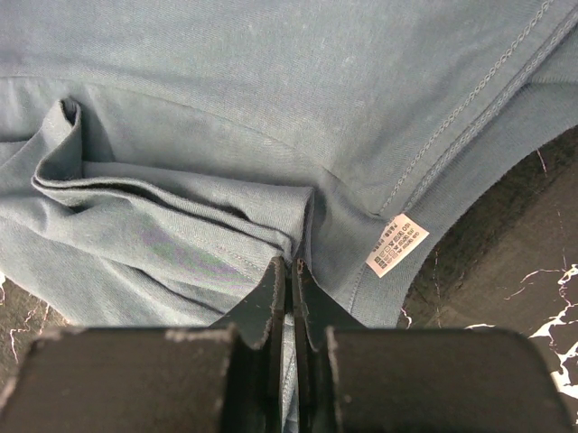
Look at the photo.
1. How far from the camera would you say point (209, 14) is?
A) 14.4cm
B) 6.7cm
A
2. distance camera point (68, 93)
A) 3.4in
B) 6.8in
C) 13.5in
B
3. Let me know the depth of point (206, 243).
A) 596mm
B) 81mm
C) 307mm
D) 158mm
D
